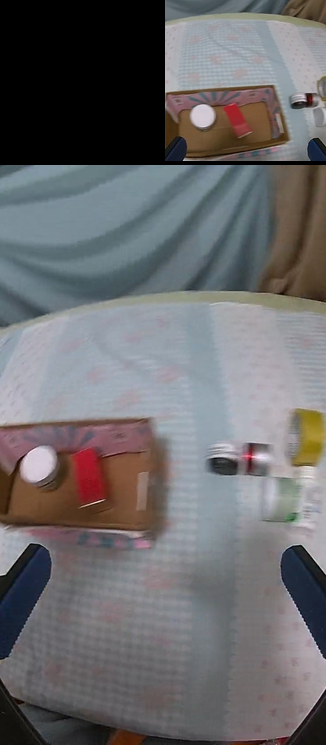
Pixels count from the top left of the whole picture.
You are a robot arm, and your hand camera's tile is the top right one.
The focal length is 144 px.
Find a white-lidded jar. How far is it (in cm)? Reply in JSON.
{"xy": [202, 116], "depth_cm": 39.6}
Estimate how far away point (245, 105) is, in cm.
48.1
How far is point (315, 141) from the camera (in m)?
0.100
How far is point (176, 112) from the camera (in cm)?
40.8
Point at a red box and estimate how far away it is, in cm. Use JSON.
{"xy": [238, 122], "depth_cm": 41.8}
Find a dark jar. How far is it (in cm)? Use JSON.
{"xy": [298, 101], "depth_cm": 48.0}
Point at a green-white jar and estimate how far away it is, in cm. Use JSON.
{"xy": [324, 116], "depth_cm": 45.6}
